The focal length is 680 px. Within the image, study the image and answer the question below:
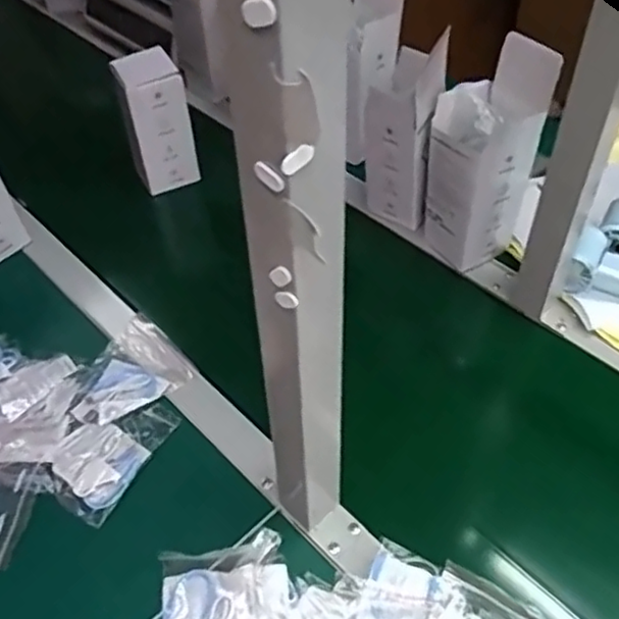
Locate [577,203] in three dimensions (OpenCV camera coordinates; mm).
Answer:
(247, -98, 628)

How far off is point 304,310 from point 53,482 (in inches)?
14.72

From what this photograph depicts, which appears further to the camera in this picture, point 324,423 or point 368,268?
point 368,268

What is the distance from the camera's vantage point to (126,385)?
69.1 cm

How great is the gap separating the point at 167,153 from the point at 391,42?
0.309m

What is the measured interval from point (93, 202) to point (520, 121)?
1.843ft

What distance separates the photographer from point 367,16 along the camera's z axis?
0.791m

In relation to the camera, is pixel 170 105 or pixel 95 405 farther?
pixel 170 105

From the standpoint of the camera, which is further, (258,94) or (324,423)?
(324,423)

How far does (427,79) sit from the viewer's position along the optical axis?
2.222ft

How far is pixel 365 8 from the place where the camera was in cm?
79.6

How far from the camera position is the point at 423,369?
0.968 meters

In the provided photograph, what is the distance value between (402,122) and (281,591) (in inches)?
18.59

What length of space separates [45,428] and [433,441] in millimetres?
565

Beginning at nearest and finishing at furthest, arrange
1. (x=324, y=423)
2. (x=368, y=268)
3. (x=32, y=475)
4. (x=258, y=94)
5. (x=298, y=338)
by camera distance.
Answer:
(x=258, y=94) < (x=298, y=338) < (x=324, y=423) < (x=32, y=475) < (x=368, y=268)

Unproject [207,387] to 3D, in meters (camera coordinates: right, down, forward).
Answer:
(-0.105, 0.079, 0.697)

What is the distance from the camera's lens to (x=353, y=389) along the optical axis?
38.77 inches

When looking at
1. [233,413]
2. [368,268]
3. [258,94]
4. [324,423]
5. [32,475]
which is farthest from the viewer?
[368,268]

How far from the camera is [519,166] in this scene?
2.307ft

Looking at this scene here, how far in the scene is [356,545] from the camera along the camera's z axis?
58.7 cm

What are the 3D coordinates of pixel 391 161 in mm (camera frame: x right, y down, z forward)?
(92, -167, 767)

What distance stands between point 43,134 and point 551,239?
1.357m

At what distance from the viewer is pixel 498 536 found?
1.097 metres
